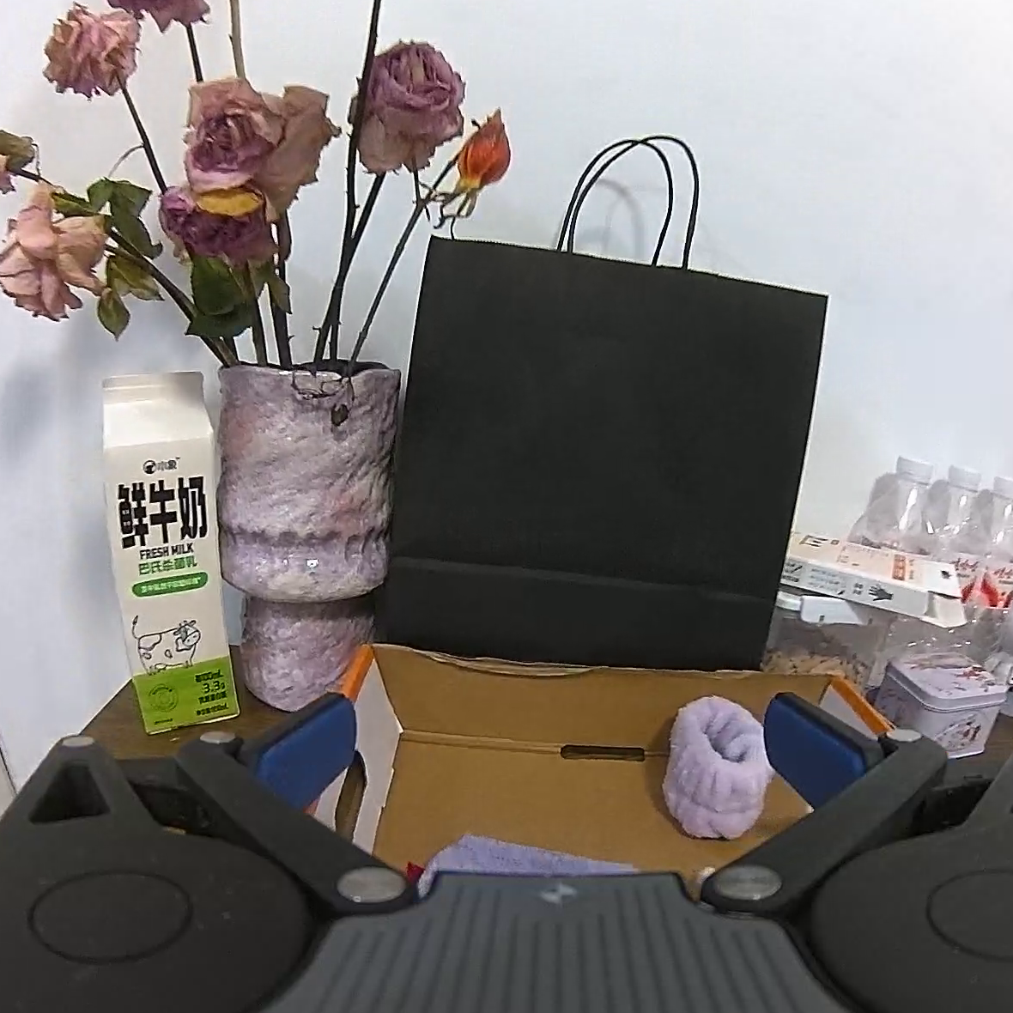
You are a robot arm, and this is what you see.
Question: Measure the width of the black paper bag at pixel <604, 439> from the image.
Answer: 25.0cm, roughly.

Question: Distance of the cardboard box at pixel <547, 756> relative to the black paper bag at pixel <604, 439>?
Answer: Approximately 21.2cm.

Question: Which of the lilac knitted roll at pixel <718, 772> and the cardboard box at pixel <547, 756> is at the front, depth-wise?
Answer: Looks like the lilac knitted roll.

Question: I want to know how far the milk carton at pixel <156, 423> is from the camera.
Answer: The milk carton at pixel <156, 423> sits about 32.7cm away.

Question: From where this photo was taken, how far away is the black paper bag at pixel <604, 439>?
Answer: The black paper bag at pixel <604, 439> sits about 38.4cm away.

